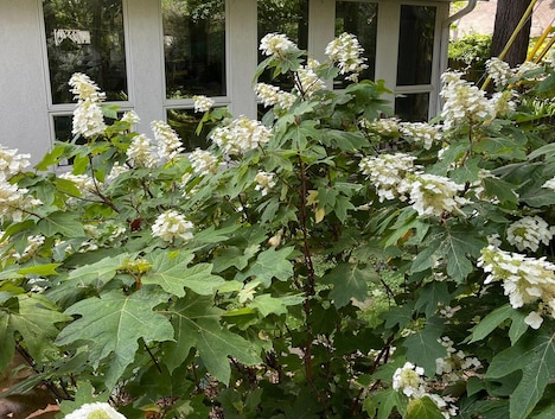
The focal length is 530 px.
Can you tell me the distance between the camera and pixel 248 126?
1.92 m

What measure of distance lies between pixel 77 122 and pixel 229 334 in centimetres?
109

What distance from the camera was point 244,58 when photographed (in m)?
7.58

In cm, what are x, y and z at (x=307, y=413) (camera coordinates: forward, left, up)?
(208, -12, -79)

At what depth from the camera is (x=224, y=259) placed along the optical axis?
1.68 meters

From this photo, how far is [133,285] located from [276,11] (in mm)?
7252

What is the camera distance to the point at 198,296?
4.35 ft

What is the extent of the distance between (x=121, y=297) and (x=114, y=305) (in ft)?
0.14

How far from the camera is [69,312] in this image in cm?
120

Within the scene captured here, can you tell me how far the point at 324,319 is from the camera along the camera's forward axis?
2107 mm

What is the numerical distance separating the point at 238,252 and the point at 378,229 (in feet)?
1.67

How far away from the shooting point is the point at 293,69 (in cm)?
213

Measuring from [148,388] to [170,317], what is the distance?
270 mm

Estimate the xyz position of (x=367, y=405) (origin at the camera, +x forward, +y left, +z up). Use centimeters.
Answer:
(173, -29, -63)

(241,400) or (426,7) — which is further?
(426,7)

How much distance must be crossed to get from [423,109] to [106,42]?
242 inches

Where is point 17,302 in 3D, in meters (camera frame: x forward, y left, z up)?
(1.31, 0.66, -0.23)

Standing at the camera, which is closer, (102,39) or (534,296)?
(534,296)

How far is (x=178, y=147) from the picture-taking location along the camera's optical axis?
2.41m

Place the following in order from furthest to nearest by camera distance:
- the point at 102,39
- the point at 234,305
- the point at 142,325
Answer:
the point at 102,39 → the point at 234,305 → the point at 142,325

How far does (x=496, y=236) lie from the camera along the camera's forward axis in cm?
156

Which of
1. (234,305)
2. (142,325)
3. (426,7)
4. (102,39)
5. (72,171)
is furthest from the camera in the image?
(426,7)

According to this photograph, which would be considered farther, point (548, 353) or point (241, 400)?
point (241, 400)
